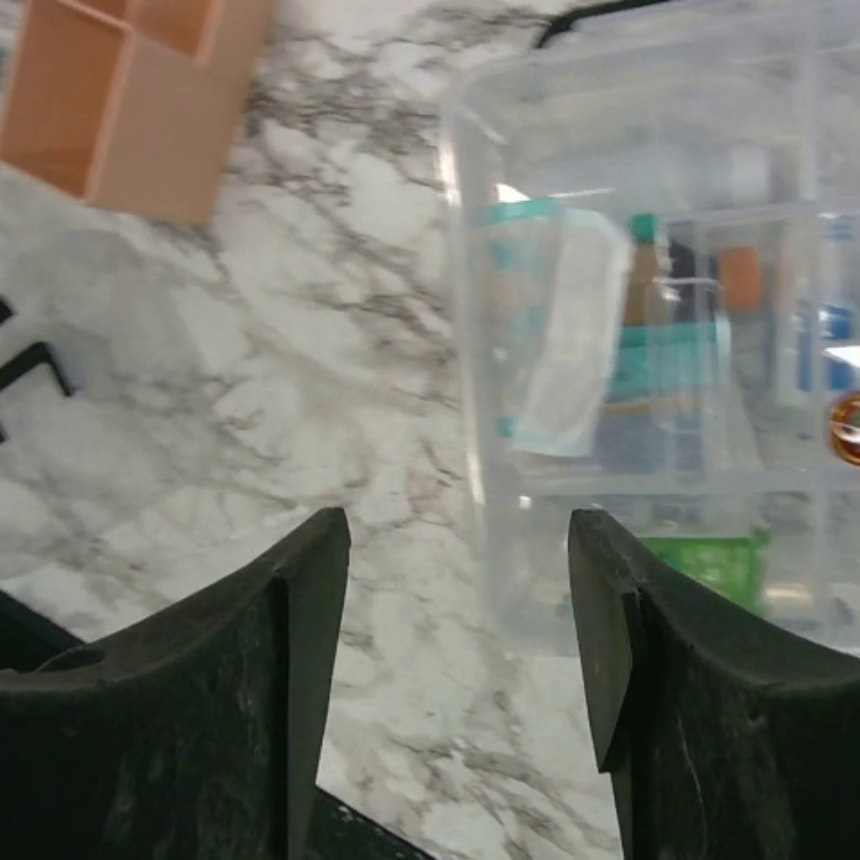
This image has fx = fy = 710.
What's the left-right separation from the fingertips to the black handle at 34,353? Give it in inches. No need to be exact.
11 in left to line up with the black handle at 34,353.

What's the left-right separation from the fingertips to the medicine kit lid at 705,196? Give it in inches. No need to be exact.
4 in right to line up with the medicine kit lid at 705,196.

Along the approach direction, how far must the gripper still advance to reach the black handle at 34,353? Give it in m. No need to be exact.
Still 0.24 m.

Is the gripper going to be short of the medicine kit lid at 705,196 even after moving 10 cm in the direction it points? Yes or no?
Yes.

